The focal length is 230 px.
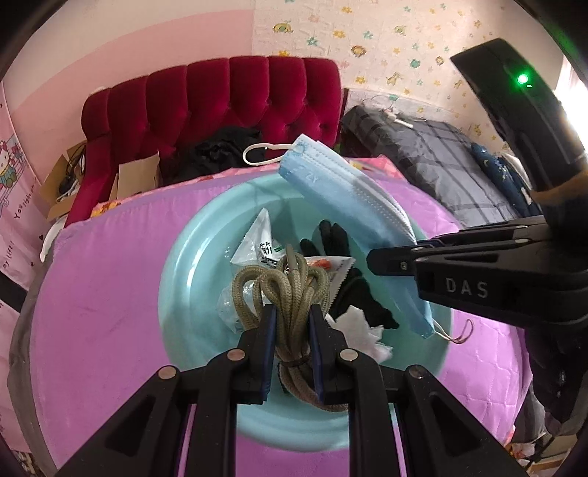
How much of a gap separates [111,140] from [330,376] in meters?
1.109

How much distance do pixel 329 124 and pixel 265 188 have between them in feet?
3.154

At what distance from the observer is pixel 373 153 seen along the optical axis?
39.77 inches

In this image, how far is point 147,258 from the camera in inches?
10.58

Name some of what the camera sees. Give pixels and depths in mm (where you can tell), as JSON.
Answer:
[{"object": "purple table", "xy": [103, 294], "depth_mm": 229}, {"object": "coiled olive rope", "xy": [290, 290]}, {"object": "teal basin", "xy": [191, 279], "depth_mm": 190}, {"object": "red tufted headboard", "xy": [221, 99], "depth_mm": 750}, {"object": "white tissue", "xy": [360, 330], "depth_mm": 171}, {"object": "black glove", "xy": [353, 286], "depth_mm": 233}]

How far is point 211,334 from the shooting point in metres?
0.195

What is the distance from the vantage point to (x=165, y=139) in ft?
2.511

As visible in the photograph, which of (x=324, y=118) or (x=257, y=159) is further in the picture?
(x=324, y=118)

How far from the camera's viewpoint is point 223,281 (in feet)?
0.768

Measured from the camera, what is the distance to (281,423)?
0.128 m

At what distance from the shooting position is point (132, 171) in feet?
2.394

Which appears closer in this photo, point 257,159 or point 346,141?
point 257,159

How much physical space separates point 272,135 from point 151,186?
1.867 ft

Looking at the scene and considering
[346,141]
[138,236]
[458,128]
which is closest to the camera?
[138,236]

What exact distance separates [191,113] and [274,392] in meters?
0.992

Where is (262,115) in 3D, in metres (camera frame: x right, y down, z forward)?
(-0.125, -0.613, 0.852)

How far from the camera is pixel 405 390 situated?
6.0 cm

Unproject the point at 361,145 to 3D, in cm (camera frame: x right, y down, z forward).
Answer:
(38.5, -60.3, 109.9)
